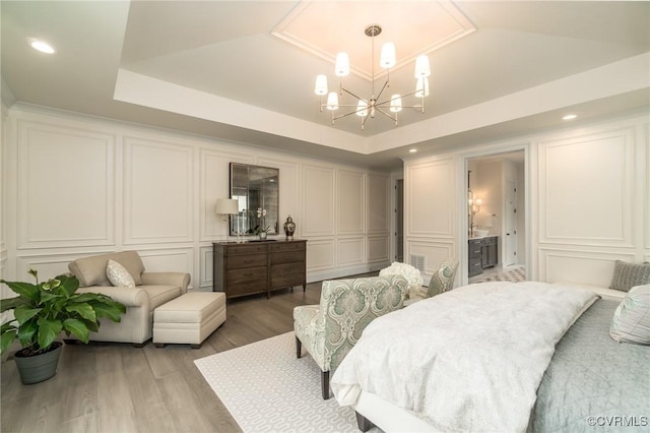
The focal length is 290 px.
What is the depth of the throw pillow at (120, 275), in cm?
302.7
